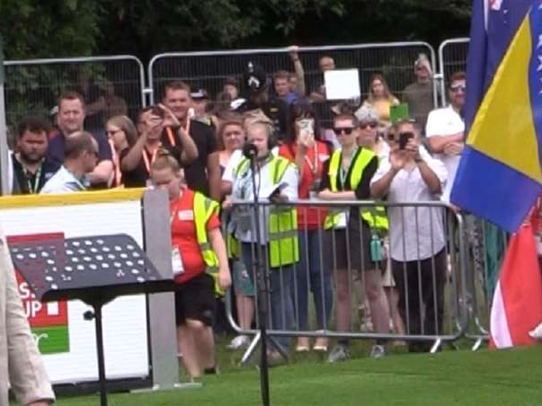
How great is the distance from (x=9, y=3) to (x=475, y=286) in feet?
54.1

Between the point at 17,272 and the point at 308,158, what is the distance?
13952 mm

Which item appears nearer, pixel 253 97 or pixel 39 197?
pixel 39 197

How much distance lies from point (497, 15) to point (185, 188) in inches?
214

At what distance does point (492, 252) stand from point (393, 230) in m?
0.79

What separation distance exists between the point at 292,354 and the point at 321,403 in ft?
11.6

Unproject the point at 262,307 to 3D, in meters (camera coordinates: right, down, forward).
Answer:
(-0.04, 0.52, 13.02)

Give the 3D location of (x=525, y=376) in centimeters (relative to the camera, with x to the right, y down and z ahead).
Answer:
(176, 120, 1830)

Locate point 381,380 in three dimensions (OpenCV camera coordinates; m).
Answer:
(0.78, 1.26, 18.70)

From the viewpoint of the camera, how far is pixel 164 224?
1866 centimetres

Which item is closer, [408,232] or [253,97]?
[408,232]

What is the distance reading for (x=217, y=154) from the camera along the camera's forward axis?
23252 millimetres

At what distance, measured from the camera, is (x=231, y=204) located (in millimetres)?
21094

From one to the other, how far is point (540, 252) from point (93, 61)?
333 inches

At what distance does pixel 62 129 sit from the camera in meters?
22.1

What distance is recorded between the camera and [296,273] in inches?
839

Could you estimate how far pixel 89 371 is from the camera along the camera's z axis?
18.5m

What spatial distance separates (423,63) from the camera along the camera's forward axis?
2936cm

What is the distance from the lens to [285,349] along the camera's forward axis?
2115cm

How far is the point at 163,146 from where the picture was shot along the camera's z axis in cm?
2257

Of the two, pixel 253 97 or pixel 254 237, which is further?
pixel 253 97
